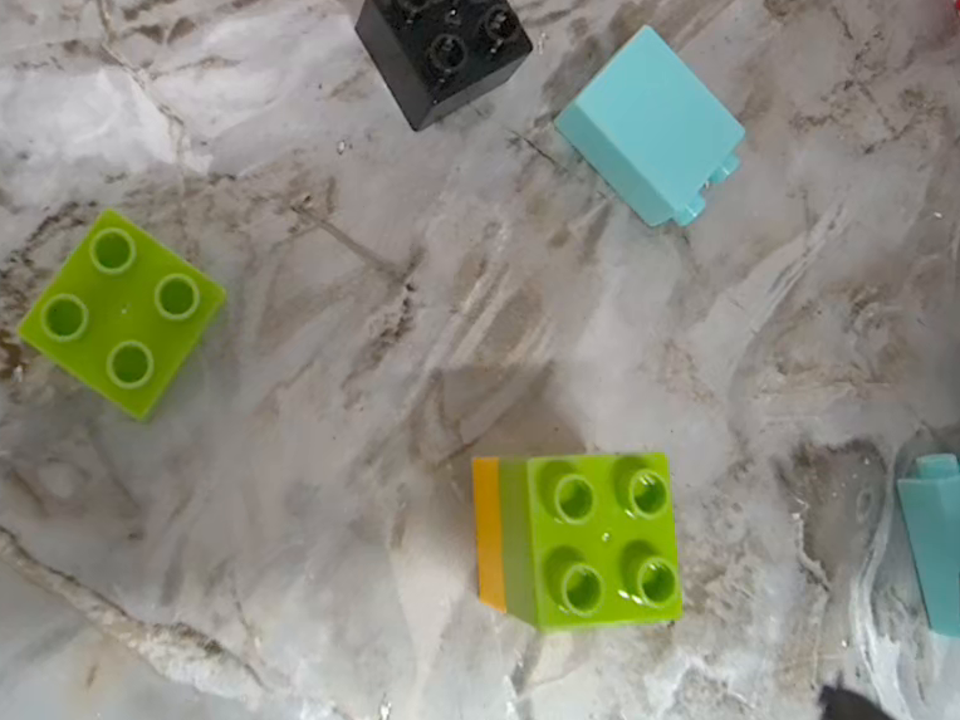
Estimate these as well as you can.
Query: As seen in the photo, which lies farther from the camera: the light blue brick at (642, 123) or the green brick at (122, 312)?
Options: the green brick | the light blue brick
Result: the light blue brick
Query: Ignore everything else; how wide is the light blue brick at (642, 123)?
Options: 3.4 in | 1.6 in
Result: 1.6 in
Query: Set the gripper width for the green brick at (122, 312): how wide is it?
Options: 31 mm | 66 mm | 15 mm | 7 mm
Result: 31 mm
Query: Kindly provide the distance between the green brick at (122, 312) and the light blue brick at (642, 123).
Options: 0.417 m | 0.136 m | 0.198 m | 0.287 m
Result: 0.136 m
